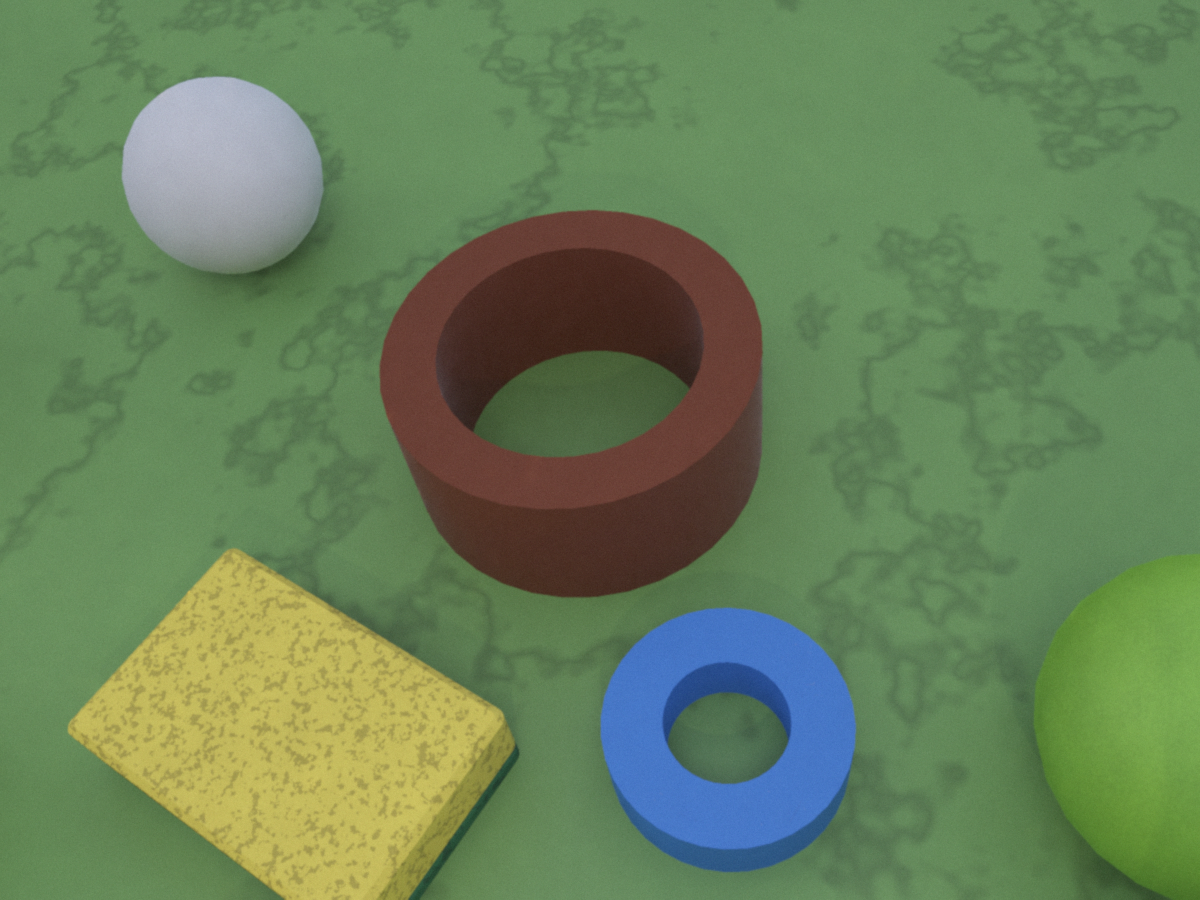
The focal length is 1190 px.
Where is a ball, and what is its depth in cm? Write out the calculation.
Location: (222, 175)
Edge pixels: (122, 175), (321, 175)
Size in the image = 321 - 122 = 199 px
Physical size ~ 6.4 cm
Distance = focal length * physical size / size in the image = 1190 * 6.4 / 199 = 38.3 cm
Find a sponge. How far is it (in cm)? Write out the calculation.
Location: (299, 739)
Edge pixels: (149, 634), (454, 848)
Size in the image = sqrt((454 - 149)**2 + (848 - 634)**2) = 373 px
Physical size ~ 10.0 cm
Distance = focal length * physical size / size in the image = 1190 * 10.0 / 373 = 31.9 cm
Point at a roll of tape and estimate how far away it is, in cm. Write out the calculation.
Location: (549, 314)
Edge pixels: (565, 211), (579, 596)
Size in the image = sqrt((579 - 565)**2 + (596 - 211)**2) = 385 px
Physical size ~ 11.8 cm
Distance = focal length * physical size / size in the image = 1190 * 11.8 / 385 = 36.5 cm
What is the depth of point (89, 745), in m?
0.304
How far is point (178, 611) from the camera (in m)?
0.322
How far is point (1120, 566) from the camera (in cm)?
33.0
